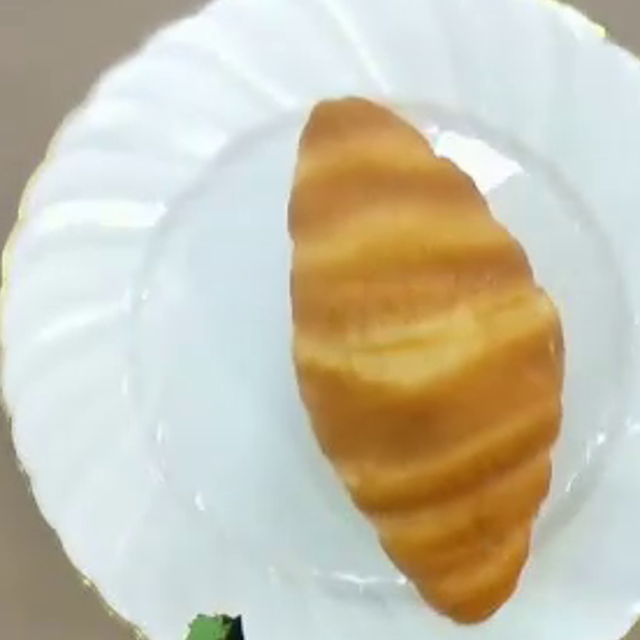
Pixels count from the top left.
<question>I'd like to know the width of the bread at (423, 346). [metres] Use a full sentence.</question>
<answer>Edge to edge, the bread at (423, 346) spans 0.068m.</answer>
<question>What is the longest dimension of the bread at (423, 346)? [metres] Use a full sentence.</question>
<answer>The longest side of the bread at (423, 346) is approximately 0.128m.</answer>
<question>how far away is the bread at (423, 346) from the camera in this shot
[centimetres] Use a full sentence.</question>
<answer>Seen from the camera, the bread at (423, 346) lies at a depth of 19.4cm.</answer>
